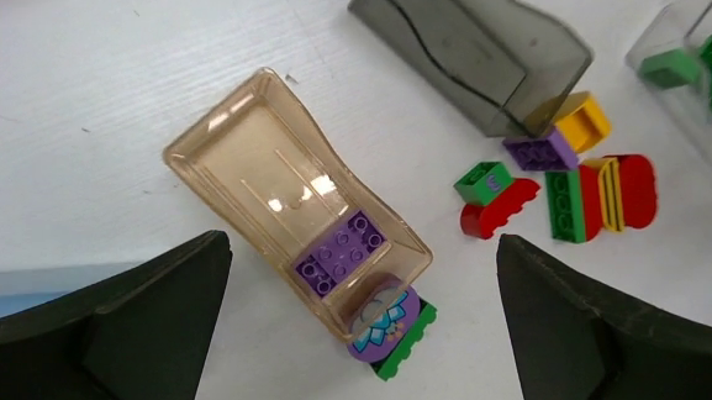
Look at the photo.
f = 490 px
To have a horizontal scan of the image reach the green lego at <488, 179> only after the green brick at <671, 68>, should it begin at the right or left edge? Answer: Right.
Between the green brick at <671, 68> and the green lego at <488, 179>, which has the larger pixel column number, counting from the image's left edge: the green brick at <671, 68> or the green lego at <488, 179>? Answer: The green brick.
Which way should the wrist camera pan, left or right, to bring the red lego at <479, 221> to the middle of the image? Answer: Right.
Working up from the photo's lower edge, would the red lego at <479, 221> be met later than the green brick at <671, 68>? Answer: No.
